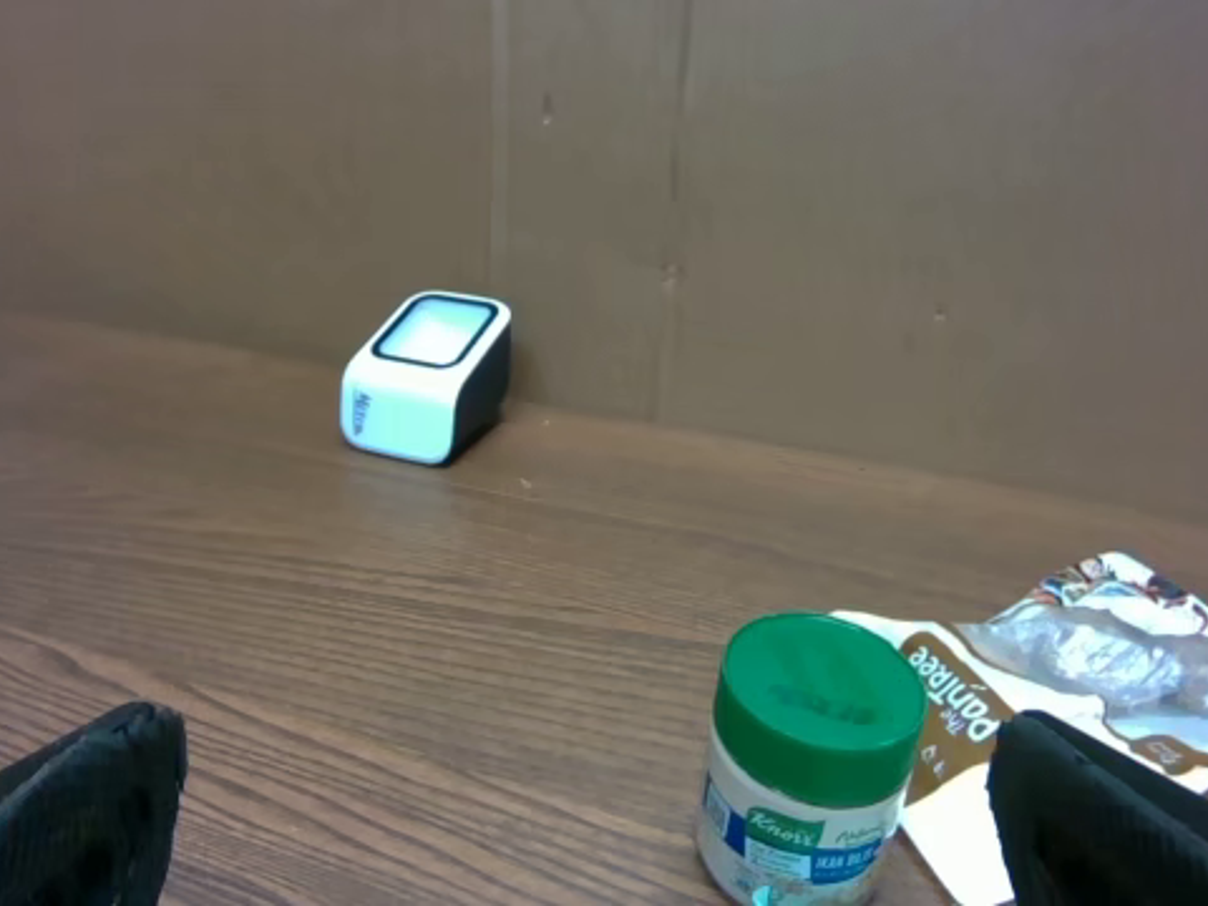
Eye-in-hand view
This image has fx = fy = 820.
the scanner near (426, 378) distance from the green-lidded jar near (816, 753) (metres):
0.390
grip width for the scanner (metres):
0.114
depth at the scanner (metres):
0.554
